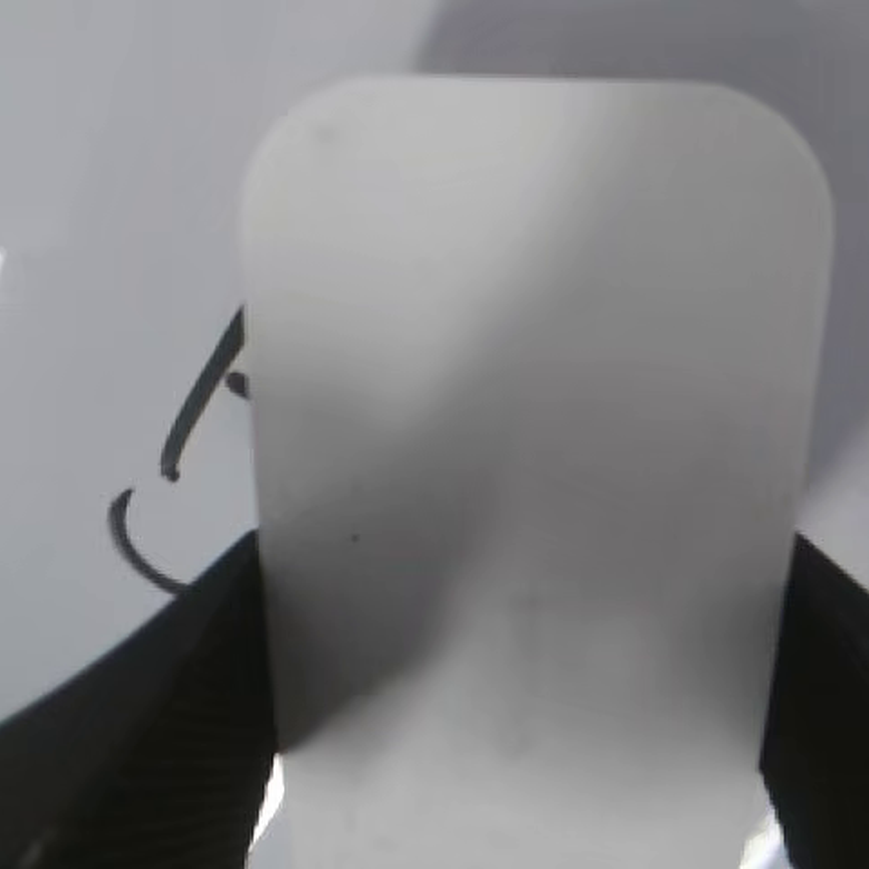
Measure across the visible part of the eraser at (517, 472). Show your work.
Real size ≈ 5.9 cm
Edge pixels: (257, 472), (802, 472)
Size in pixels = 802 - 257 = 545 px
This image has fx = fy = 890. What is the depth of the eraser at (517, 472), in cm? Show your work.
Distance from the camera = focal length * real size / size in pixels = 890 * 5.9 / 545 = 9.6 cm
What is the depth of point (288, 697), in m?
0.106
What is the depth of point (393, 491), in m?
0.098
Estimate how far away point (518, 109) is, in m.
0.088
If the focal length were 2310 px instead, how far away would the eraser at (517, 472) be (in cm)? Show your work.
Distance from the camera = focal length * real size / size in pixels = 2310 * 5.9 / 545 = 25.0 cm
